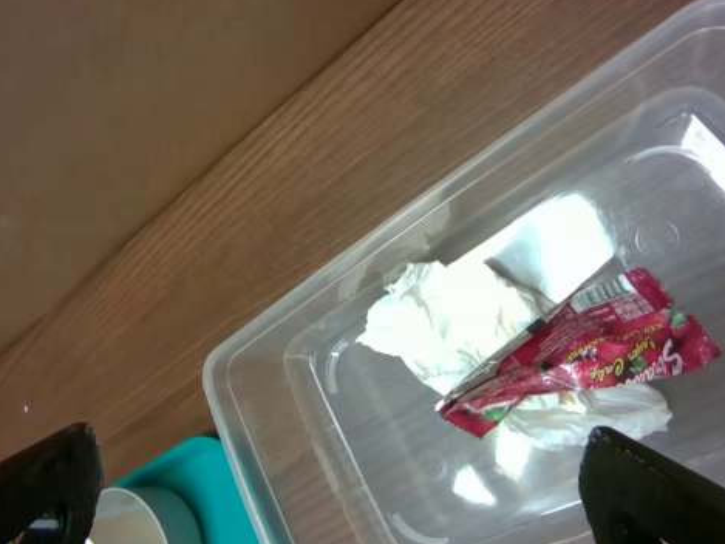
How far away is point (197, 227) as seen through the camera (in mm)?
447

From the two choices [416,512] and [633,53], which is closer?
[633,53]

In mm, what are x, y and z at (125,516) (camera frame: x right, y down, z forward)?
(-186, 193, 384)

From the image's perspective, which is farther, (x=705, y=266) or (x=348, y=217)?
(x=348, y=217)

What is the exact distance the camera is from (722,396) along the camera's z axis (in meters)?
0.268

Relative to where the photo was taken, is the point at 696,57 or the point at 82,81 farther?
the point at 82,81

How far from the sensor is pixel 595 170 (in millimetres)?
300

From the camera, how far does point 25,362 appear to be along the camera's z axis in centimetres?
55.7

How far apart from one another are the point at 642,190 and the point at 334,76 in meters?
0.232

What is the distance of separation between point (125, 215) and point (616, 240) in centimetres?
39.7

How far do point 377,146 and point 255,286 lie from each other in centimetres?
15.1

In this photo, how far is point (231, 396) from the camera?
0.986ft

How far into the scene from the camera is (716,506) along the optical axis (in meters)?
0.067

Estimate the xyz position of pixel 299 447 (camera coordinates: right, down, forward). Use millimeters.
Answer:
(-49, 135, 385)

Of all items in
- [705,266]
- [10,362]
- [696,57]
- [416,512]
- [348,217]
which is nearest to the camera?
[696,57]

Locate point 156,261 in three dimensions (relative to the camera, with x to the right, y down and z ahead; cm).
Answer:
(-19.6, -1.0, 46.9)

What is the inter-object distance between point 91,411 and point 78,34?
0.376 metres

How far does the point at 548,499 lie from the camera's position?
302 mm

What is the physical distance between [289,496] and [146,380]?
0.183 m

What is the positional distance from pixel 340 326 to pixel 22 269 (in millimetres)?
314

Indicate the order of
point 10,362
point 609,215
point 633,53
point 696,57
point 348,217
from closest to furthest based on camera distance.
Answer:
point 633,53, point 696,57, point 609,215, point 348,217, point 10,362

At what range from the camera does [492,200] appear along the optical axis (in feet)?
0.997

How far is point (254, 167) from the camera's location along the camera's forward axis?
16.57 inches
